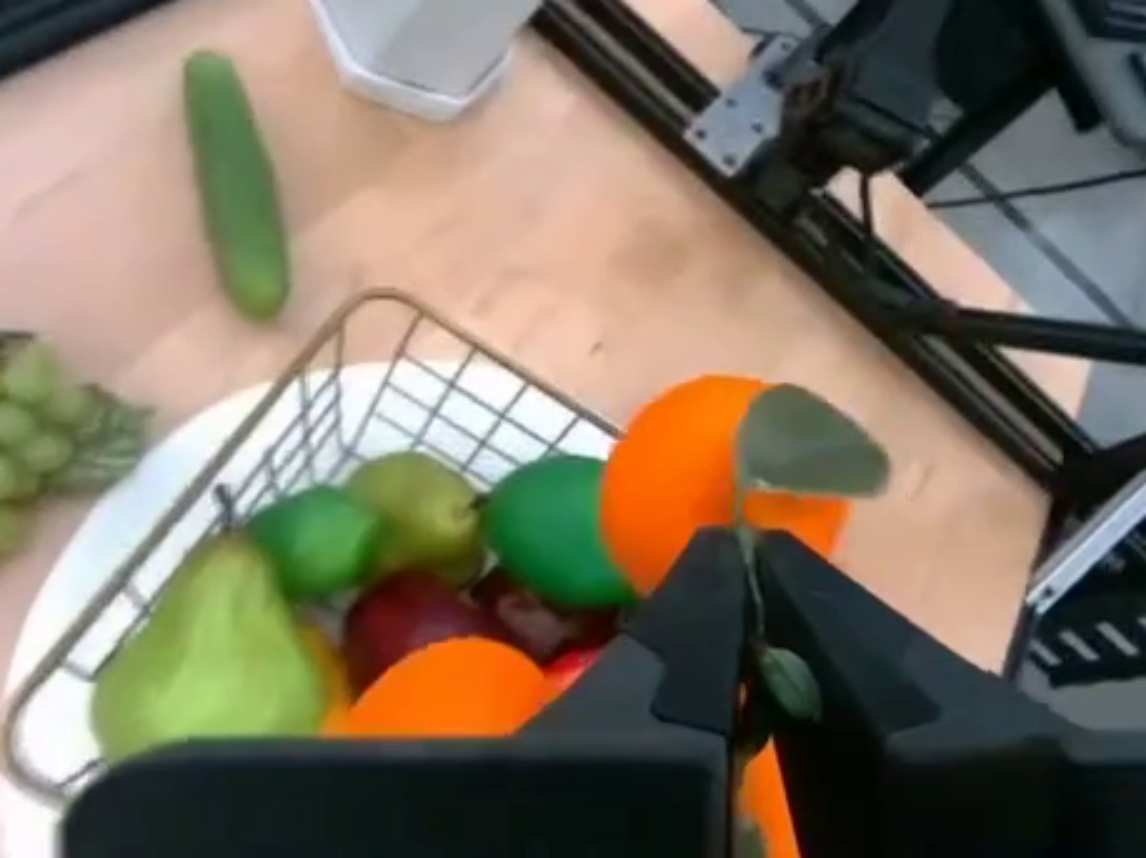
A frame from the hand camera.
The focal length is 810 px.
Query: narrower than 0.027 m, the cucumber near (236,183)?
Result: nope
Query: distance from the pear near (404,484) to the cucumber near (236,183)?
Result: 20.4 cm
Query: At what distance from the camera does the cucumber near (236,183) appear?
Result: 43.8 cm
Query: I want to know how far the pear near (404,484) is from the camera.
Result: 37.6 cm
